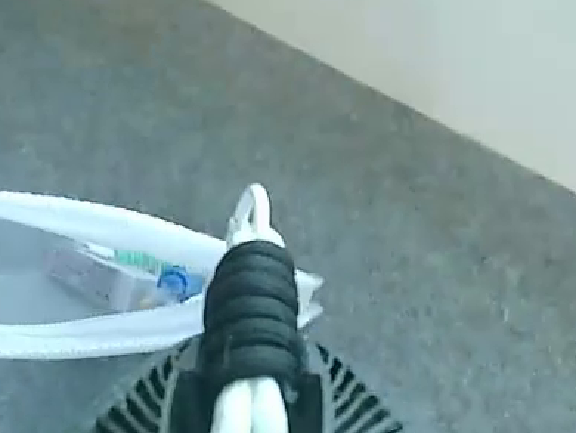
Input: Depth-wise, which is further back, the surface at (127, 429) or the strap @ (251, 291)?
Output: strap @ (251, 291)
Input: How far from the camera would you say the surface at (70, 167) is (centimetres)?
Output: 43.0
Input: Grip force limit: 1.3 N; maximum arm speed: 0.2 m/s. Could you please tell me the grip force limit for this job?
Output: 1.3 N
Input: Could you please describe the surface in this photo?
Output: It is a flat, mottled grey surface that meets a pale, cream-coloured area at the upper right.
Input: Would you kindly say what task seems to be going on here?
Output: The gripper seems to be working with an open white pouch or bag, perhaps to hold it or reach its contents.
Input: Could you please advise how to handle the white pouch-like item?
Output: Please grip it gently by its edge and keep it level so that the small items inside don't spill out.
